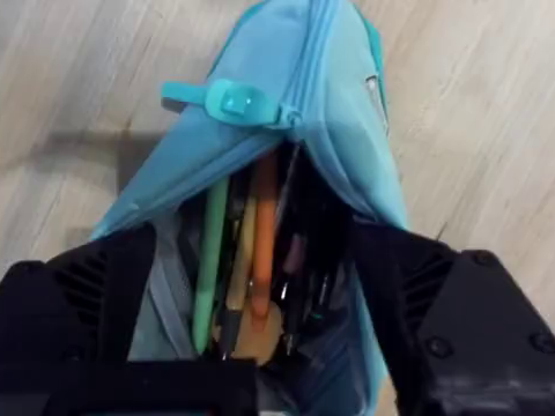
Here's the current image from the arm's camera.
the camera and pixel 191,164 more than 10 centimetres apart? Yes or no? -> yes
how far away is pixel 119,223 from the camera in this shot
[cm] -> 19.7 centimetres
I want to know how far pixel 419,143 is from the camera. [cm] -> 27.5 centimetres
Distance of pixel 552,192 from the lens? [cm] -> 30.5 centimetres
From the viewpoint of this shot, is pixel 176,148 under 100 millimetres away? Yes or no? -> no
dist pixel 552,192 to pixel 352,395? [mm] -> 202 millimetres
